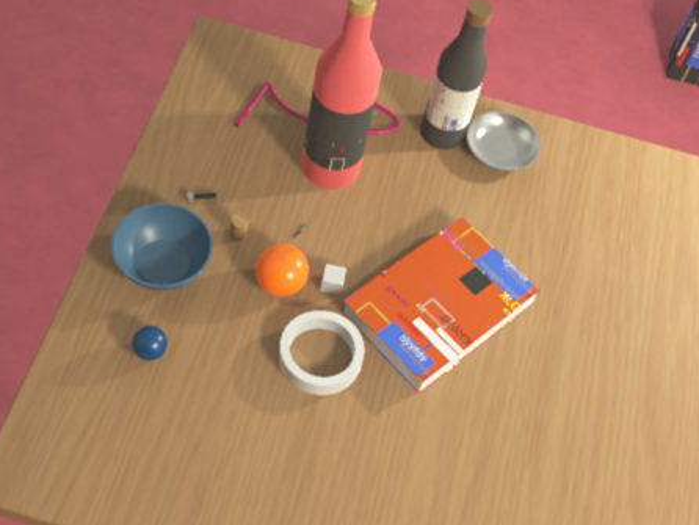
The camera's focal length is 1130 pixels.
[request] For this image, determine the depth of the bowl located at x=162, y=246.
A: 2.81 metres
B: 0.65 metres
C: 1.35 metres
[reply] C
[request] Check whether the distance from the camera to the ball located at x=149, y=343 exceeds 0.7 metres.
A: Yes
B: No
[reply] A
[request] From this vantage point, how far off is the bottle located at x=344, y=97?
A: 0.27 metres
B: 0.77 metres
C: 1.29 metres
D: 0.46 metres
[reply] C
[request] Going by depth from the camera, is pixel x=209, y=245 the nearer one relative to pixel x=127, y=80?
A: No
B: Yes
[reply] B
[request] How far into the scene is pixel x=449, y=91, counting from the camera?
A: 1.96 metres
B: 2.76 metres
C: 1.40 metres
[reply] C
